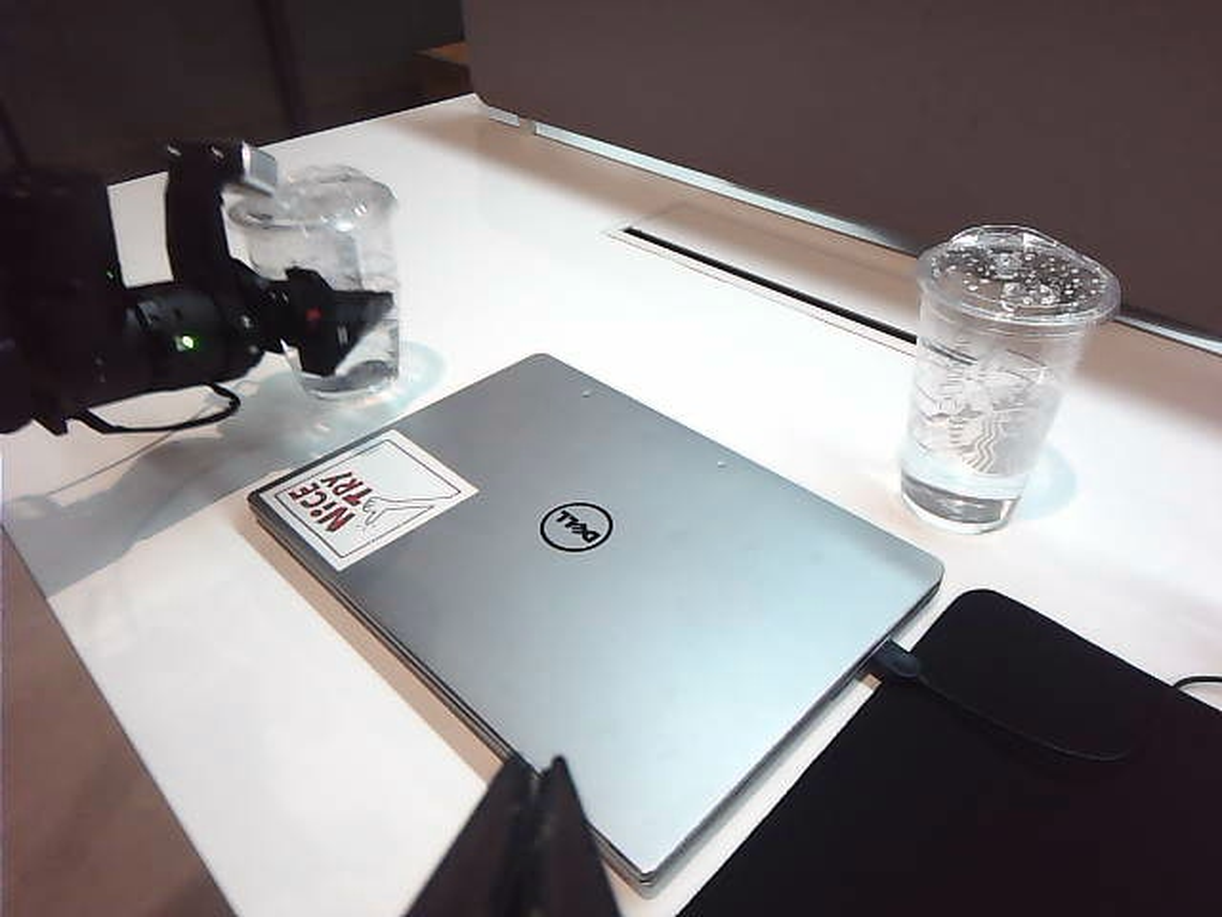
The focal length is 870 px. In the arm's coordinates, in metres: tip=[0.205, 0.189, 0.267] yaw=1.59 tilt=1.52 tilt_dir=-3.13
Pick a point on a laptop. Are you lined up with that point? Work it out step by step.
Laptop: pixel (625, 600)
Spot straight below the gripper: below the picture
Gap right in the picture ≈ 0.010 m
Gap up in the picture ≈ 0.259 m
Picture right, in the arm's axes = (cos(yaw), sin(yaw)) = (cos(1.59), sin(1.59)) = (-0.019, 1.000)
Picture up, in the arm's axes = (-sin(yaw), cos(yaw)) = (-1.000, -0.019)
Move = gap right × picture right + gap up × picture up = 0.010 × (-0.019, 1.000) + 0.259 × (-1.000, -0.019) = (-0.259, 0.005) m
Goal = tip + move = (0.205, 0.189) + (-0.259, 0.005) = (-0.054, 0.194) m
Length of the move = √((-0.259)² + 0.005²) = 0.259 m
Lined up (within 0.02 m)? 0.259 ≥ 0.02, so no
